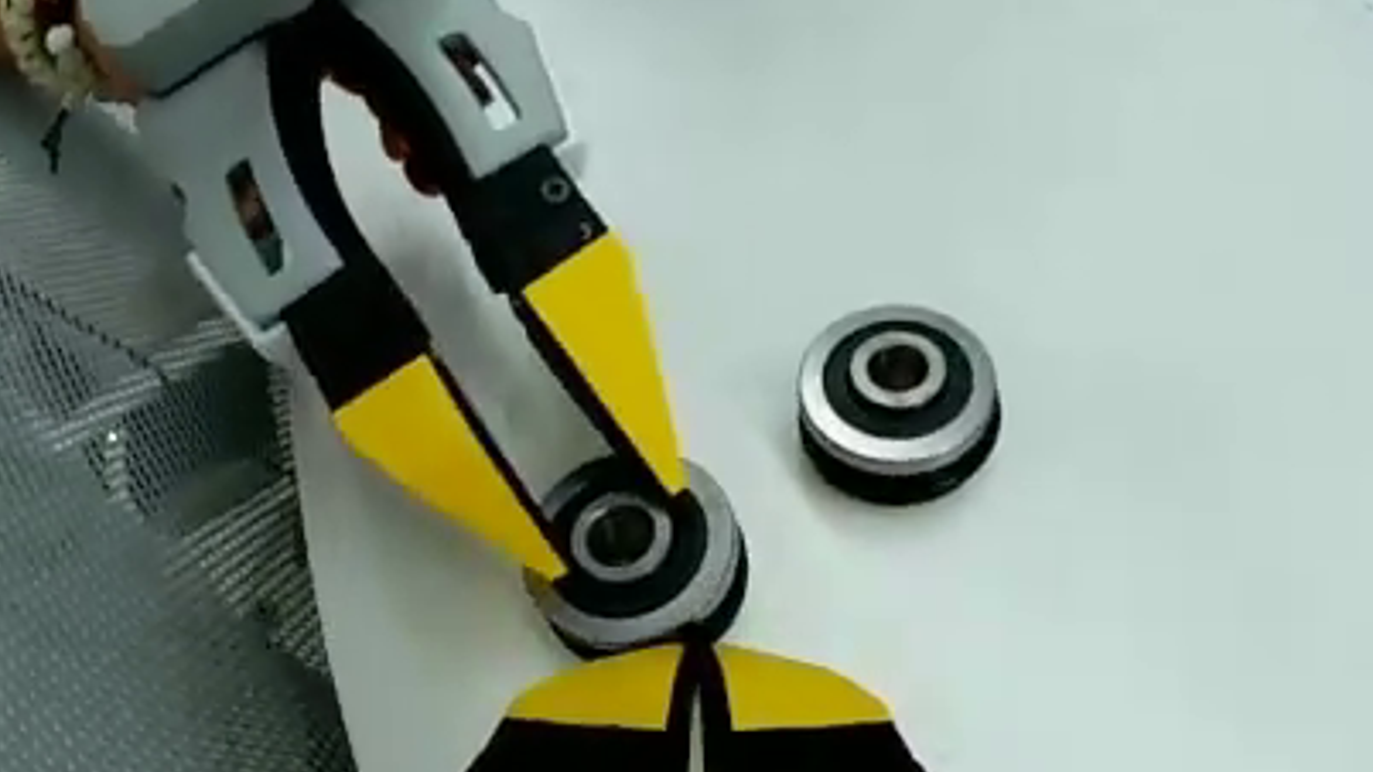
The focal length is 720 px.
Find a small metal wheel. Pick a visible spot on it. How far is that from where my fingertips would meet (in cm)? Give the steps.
Where the fingertips would meet: pixel (720, 620), depth ≈ 12.5 cm
Small metal wheel: pixel (899, 401), depth ≈ 13.8 cm
Ahead = object depth - fingertip depth = 13.8 - 12.5 = 1.3 cm
Right of the fingertips ≈ 3.6 cm
Down from the fingertips ≈ -4.0 cm
Total distance = √(ahead² + right² + down²) = √(1.3² + 3.6² + (-4.0)²) = 5.5 cm
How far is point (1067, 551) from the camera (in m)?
0.127
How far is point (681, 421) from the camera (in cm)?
16.9
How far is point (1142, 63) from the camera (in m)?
0.255
